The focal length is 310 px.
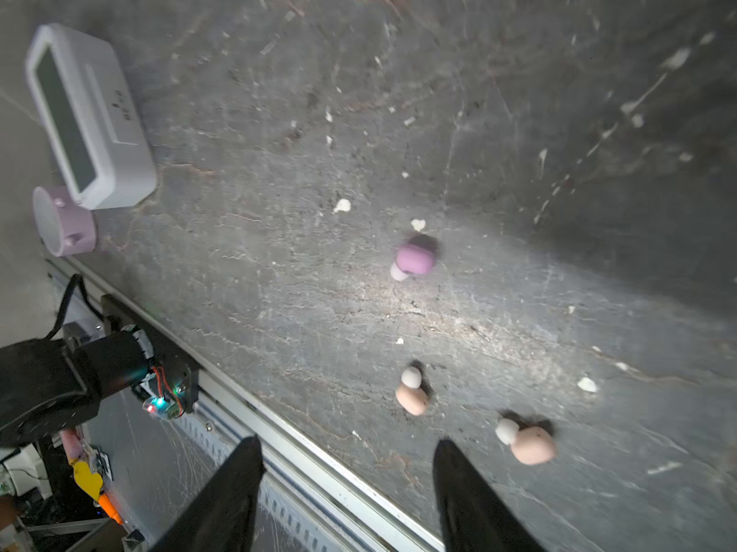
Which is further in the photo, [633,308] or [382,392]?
[382,392]

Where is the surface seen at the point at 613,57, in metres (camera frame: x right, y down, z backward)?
(0.096, -0.080, -0.129)

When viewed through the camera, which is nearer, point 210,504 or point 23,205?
point 210,504

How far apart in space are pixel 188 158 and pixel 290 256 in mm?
132

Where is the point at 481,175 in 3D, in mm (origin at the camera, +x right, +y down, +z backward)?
(56, -47, -160)

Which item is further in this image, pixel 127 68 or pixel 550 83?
pixel 127 68

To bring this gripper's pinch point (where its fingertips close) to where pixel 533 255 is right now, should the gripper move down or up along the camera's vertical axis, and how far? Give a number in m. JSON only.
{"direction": "up", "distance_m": 0.060}

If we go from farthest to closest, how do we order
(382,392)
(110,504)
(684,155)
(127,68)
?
(110,504)
(127,68)
(382,392)
(684,155)

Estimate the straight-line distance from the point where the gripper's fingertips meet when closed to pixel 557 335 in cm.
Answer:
12.4

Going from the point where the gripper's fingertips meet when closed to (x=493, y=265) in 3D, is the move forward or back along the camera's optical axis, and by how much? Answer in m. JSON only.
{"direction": "forward", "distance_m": 0.074}

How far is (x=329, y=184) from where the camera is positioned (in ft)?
0.66

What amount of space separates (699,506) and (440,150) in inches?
7.71

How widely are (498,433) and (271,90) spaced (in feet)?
0.80

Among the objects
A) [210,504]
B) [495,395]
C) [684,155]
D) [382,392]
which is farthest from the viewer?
[382,392]

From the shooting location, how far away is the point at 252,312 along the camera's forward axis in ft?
0.88

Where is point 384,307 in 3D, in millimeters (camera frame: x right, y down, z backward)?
(9, 19, -204)

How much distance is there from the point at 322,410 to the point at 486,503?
0.20 m

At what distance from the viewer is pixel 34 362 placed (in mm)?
266

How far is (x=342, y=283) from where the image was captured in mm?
215

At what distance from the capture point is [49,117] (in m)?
0.27

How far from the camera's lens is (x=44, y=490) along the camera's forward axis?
90.6 centimetres

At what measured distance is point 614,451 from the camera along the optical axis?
6.36 inches

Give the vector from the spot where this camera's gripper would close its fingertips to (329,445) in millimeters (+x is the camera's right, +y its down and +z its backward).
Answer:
(-27, 84, -166)

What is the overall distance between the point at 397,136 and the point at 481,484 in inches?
6.11

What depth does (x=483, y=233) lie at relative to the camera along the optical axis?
0.17m

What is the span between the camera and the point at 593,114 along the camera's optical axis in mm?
135
